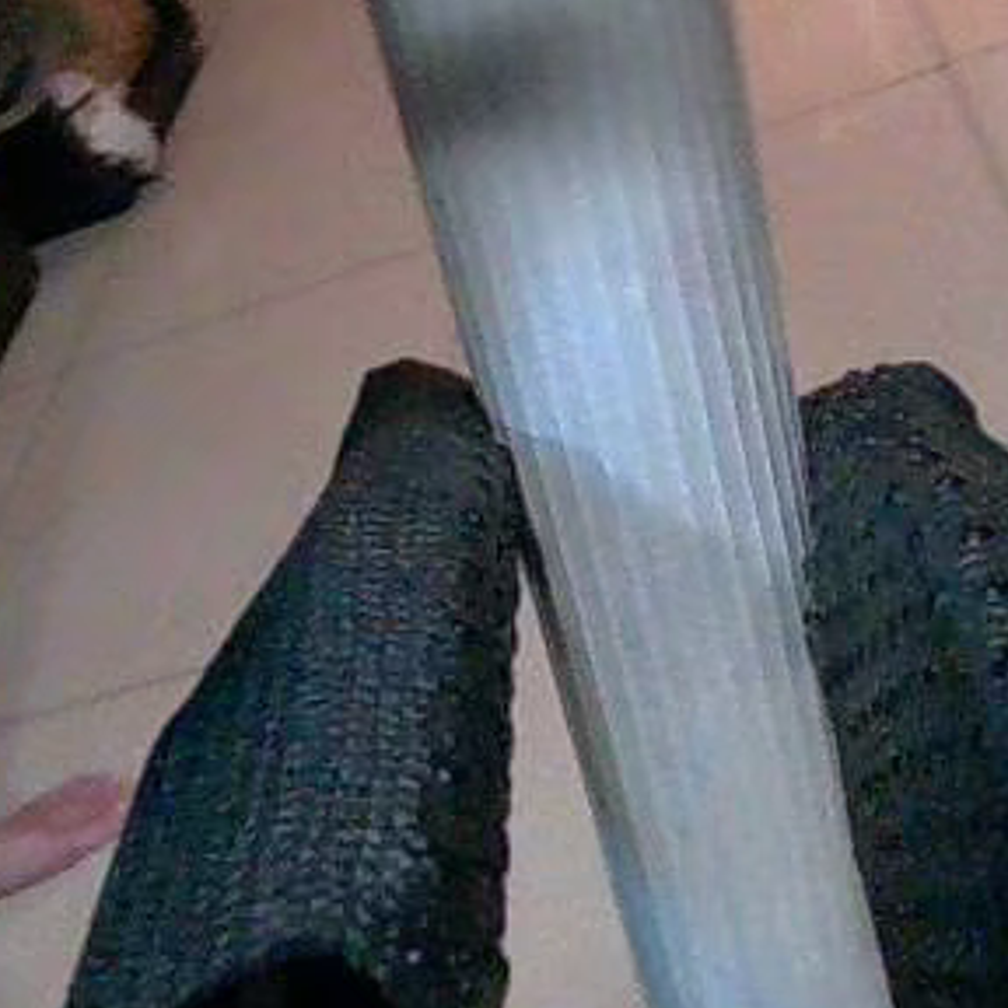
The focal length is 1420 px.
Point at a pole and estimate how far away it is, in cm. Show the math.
Location: (572, 351)
Edge pixels: (462, 346), (776, 294)
Apparent span = √((776 − 462)² + (346 − 294)²) = 318 px
Physical span ≈ 2.0 cm
Distance from the camera = focal length × physical span / apparent span = 1420 × 2.0 / 318 = 8.9 cm
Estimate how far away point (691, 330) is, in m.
0.085
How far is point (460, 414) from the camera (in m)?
0.091
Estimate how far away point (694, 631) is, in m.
0.090
